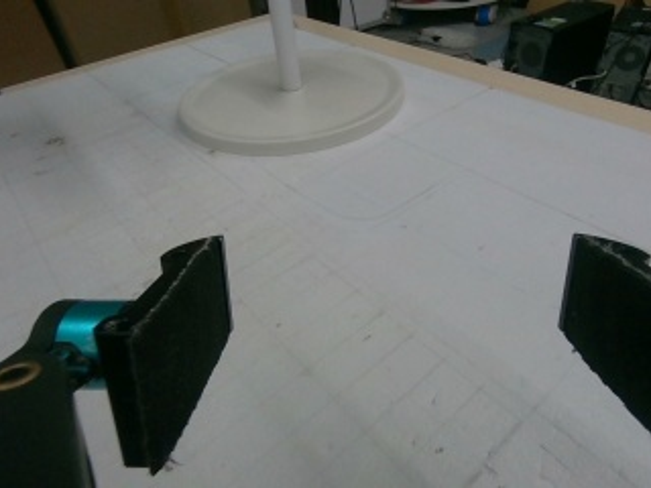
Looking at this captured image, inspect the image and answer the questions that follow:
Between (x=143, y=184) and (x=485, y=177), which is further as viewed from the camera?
(x=143, y=184)

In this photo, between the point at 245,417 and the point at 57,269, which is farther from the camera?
the point at 57,269

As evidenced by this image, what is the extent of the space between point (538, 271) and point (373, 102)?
213mm

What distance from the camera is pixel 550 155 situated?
30.7cm

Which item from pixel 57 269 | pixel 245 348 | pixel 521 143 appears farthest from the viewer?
pixel 521 143

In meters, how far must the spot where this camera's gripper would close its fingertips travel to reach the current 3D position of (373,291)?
0.119

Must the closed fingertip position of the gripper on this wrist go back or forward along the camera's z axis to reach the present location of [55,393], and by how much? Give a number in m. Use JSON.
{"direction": "back", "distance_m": 0.054}

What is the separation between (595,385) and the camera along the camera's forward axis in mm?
176

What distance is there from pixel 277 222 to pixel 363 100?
16.1 centimetres

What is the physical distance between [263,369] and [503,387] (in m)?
0.104

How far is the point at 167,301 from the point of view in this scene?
7.7 cm

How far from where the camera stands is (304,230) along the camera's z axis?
274 millimetres

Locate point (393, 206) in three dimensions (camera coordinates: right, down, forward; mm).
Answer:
(44, -24, 282)

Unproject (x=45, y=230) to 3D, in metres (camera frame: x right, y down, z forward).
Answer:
(-0.186, -0.009, 0.303)

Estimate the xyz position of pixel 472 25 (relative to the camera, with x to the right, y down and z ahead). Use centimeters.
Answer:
(82.1, -121.7, 240.3)

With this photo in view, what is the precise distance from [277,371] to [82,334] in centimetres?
13.2

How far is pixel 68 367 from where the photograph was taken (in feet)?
0.227

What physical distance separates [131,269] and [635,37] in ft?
5.436

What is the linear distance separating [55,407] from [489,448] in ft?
0.506

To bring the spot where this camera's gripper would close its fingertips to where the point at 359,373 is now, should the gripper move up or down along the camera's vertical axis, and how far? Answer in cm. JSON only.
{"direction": "down", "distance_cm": 5.0}

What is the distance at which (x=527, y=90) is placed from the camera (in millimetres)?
395

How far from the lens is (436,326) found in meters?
0.208

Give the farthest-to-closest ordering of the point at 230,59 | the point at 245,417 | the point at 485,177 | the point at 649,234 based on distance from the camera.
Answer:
the point at 230,59
the point at 485,177
the point at 649,234
the point at 245,417

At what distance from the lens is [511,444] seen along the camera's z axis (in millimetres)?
163

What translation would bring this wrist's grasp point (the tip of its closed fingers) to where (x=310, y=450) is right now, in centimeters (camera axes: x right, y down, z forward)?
(-2.1, 7.3, 5.9)

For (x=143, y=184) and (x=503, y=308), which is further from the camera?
(x=143, y=184)

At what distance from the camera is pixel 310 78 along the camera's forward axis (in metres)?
0.429
